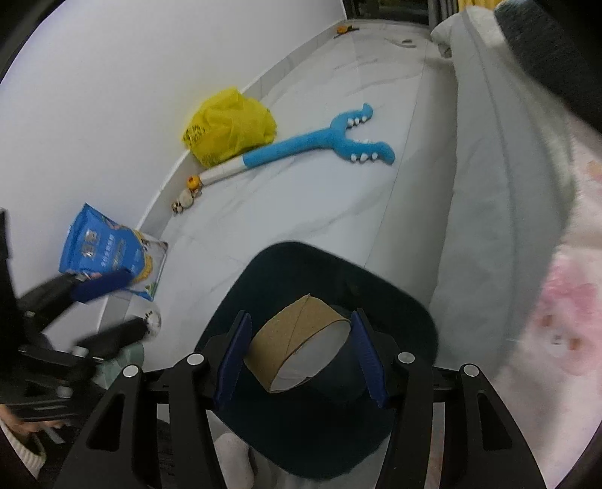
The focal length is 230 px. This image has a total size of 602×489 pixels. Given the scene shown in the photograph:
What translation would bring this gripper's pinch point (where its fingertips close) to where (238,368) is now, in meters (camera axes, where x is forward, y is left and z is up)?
(-0.040, 0.028, -0.013)

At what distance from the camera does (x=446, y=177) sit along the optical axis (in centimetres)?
51.0

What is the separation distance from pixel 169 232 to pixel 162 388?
80.6cm

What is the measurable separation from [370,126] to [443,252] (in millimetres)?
557

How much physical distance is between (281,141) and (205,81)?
426 mm

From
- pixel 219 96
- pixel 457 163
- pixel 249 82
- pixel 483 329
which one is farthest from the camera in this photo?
pixel 249 82

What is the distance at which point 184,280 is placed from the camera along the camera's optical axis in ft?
2.10

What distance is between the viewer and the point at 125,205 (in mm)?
605

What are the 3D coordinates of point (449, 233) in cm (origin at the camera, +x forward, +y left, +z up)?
(27.6, -21.0, 3.0)

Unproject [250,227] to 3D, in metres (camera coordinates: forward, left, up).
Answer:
(0.630, 0.136, 0.074)

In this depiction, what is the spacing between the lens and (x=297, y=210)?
605 millimetres

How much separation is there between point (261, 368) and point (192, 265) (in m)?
0.63

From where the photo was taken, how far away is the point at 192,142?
655mm

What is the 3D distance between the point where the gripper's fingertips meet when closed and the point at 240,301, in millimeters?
148

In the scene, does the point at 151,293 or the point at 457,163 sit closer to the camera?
the point at 457,163

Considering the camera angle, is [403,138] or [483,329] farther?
[403,138]

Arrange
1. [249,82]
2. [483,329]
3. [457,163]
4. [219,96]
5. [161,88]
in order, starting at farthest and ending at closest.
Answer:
1. [249,82]
2. [219,96]
3. [161,88]
4. [457,163]
5. [483,329]

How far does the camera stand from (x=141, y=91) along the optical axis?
0.47 metres

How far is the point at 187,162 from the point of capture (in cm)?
73.2

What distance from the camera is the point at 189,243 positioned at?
2.243 ft

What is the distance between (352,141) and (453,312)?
1.875 feet

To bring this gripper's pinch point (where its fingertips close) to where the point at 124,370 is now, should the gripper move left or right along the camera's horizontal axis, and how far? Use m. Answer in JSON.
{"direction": "left", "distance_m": 0.067}

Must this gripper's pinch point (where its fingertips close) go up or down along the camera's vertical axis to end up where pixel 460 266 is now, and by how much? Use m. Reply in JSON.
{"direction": "up", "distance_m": 0.024}

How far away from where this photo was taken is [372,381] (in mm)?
77

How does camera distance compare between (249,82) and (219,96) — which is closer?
(219,96)

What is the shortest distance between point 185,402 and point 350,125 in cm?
78.7

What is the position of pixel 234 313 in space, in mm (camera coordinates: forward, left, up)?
(256, 76, -69)
